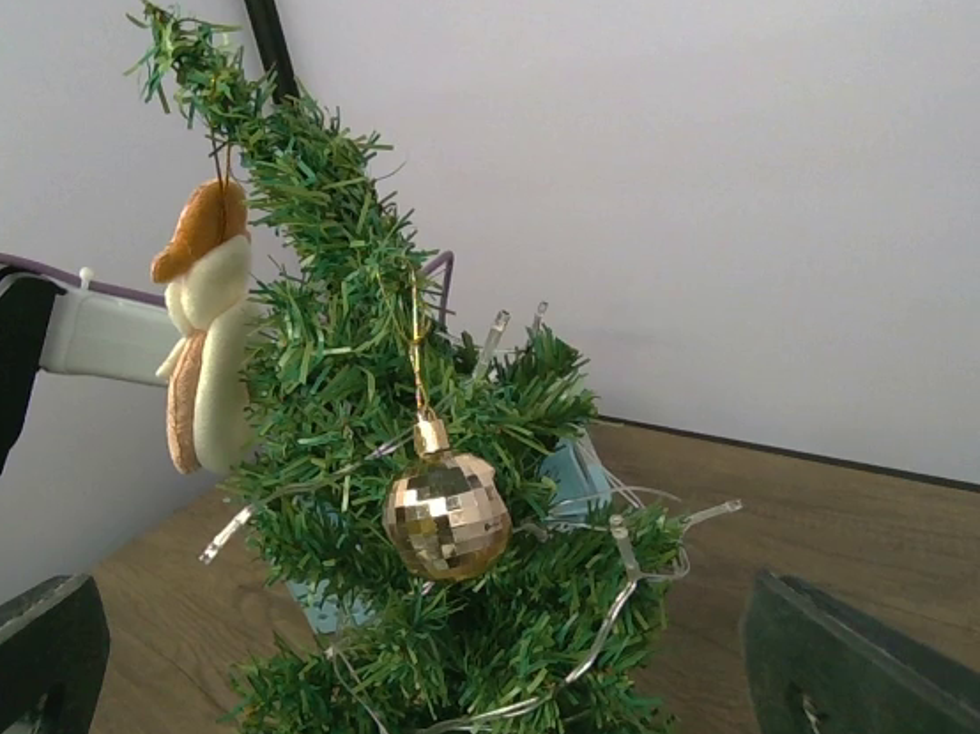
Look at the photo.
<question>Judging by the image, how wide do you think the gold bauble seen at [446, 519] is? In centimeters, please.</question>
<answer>The gold bauble seen at [446, 519] has a width of 3.5 centimeters.</answer>
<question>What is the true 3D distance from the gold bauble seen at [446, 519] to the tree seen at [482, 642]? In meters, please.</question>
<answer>The 3D distance between the gold bauble seen at [446, 519] and the tree seen at [482, 642] comes to 0.081 meters.</answer>
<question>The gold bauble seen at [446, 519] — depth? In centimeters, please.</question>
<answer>From the viewpoint of this photo, the gold bauble seen at [446, 519] is 18.7 centimeters away.</answer>
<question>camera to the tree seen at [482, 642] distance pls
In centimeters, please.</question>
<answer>The tree seen at [482, 642] sits 24.3 centimeters from the camera.</answer>
